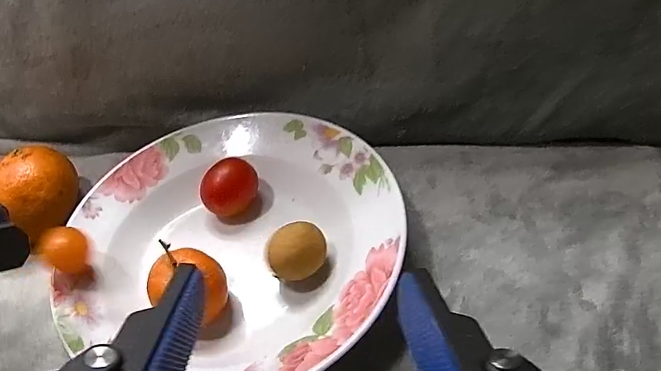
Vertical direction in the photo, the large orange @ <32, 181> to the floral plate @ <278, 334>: down.
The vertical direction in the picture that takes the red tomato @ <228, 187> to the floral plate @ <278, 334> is down.
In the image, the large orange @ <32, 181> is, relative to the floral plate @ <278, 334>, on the left.
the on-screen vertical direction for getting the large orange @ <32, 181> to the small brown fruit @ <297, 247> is down
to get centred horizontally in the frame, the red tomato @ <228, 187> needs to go right.
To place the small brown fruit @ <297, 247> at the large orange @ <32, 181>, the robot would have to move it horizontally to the left in the image.
